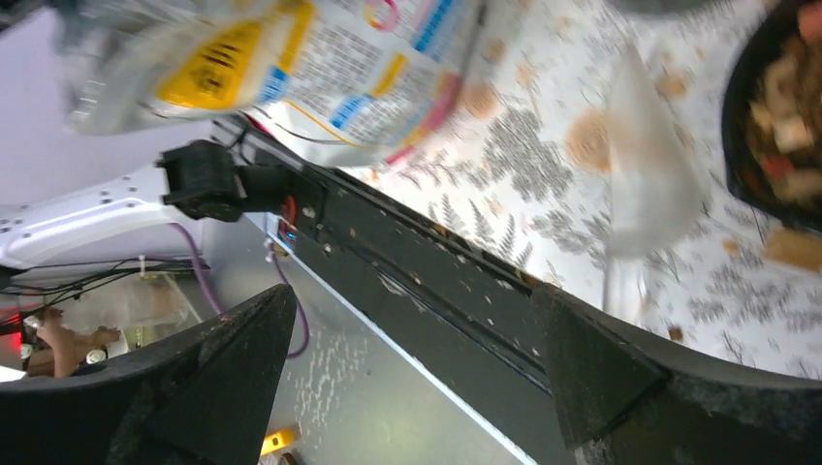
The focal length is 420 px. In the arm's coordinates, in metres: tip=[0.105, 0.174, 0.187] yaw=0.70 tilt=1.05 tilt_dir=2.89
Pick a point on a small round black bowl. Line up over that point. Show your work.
Small round black bowl: at (748, 186)
Going straight down, the gripper lands at: (615, 245)
Gap right in the picture ≈ 0.078 m
Gap up in the picture ≈ 0.036 m
Picture right, in the arm's axes = (cos(yaw), sin(yaw)) = (cos(0.70), sin(0.70)) = (0.765, 0.644)
Picture up, in the arm's axes = (-sin(yaw), cos(yaw)) = (-0.644, 0.765)
Move = gap right · picture right + gap up · picture up = 0.078 · (0.765, 0.644) + 0.036 · (-0.644, 0.765) = (0.036, 0.078) m
New position = tip + move = (0.105, 0.174) + (0.036, 0.078) = (0.141, 0.252) m
Length of the move = √(0.036² + 0.078²) = 0.086 m
Lined up already (within 0.02 m)? 0.086 ≥ 0.02, so no
